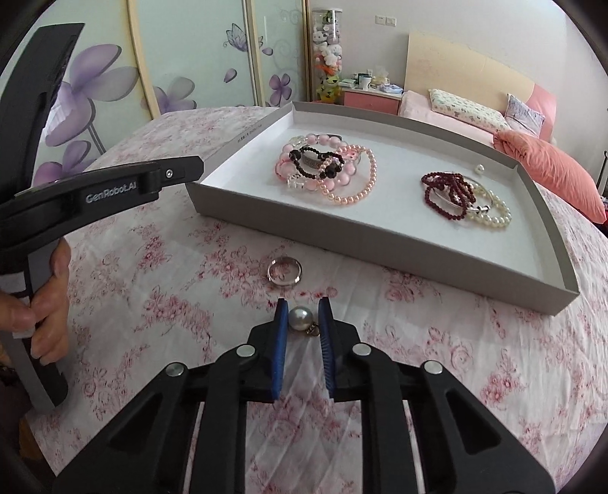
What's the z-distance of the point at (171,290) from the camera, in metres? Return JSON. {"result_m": 0.139}
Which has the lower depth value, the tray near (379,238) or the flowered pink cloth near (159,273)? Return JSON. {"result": "tray"}
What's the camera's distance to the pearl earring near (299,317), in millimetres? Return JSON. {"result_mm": 118}
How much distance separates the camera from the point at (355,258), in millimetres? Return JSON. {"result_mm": 148}
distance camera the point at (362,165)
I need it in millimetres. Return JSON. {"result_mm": 220}
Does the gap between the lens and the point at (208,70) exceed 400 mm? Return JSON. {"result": true}
